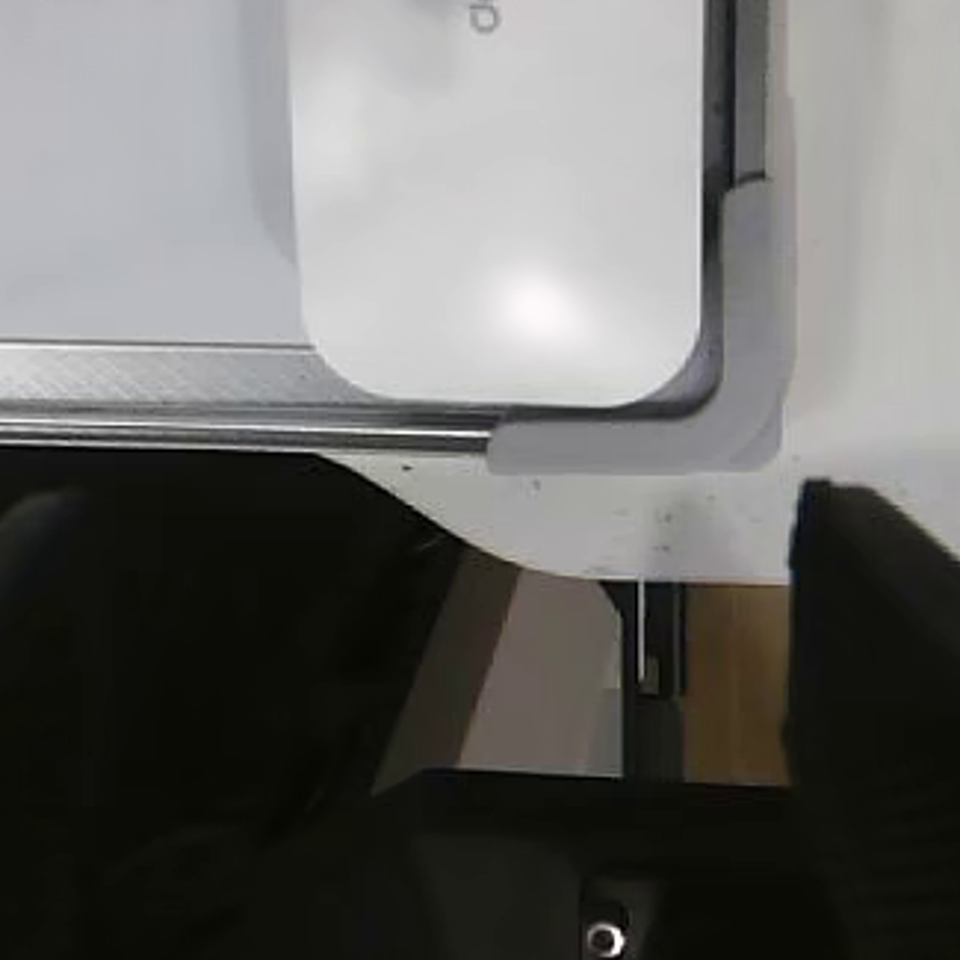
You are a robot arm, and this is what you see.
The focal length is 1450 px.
fingertips to the eraser along approach axis ... 0.106 m
the eraser sideways correction ... right by 0.012 m
wrist-cam vertical offset from the tool axis to the eraser ... up by 0.022 m
